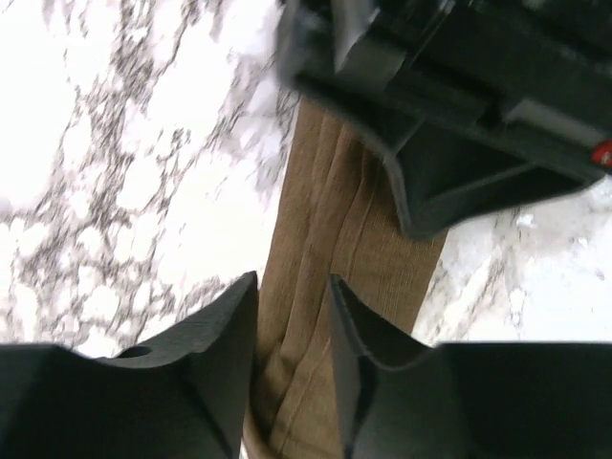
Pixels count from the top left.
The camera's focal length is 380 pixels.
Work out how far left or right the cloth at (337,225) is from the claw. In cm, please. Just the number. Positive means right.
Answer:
+2.0
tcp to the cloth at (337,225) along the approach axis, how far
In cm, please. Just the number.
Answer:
3.9
